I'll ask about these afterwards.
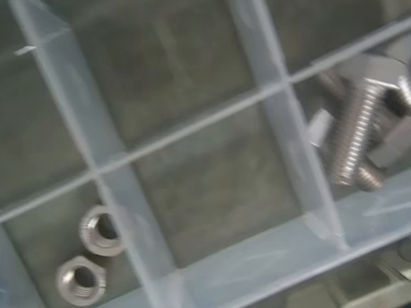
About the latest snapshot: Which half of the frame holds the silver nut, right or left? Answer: left
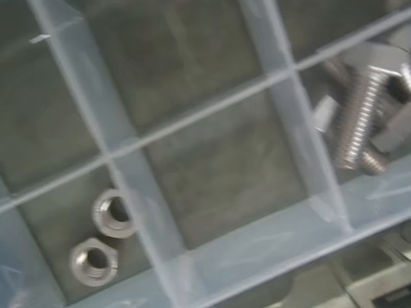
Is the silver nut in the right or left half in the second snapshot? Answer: left
